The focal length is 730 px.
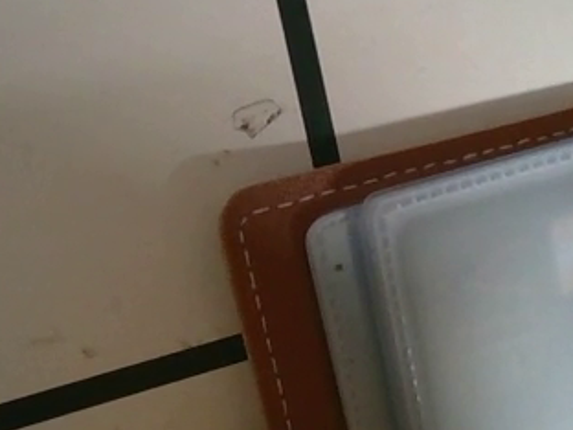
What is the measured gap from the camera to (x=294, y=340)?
93mm

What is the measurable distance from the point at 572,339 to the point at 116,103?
7.0cm

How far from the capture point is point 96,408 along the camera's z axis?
0.324 feet

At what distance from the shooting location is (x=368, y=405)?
0.095 metres

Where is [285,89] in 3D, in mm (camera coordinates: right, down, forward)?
(0, -17, 98)

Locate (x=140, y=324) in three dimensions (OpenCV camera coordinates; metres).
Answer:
(-0.019, 0.014, 0.098)

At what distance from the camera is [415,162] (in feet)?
0.322

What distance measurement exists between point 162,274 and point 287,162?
2.2cm

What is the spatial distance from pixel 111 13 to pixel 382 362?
5.6 centimetres

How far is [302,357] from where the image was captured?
3.69 inches

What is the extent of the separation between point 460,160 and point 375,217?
0.017m

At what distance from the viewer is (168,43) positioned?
0.094 meters

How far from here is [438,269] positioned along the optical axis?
94mm

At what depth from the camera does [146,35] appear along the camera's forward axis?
0.094 m

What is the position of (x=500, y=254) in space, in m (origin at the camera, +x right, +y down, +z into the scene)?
(0.029, 0.005, 0.096)

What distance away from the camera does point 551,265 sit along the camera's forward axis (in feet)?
0.319

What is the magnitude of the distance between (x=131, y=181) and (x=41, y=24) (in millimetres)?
22
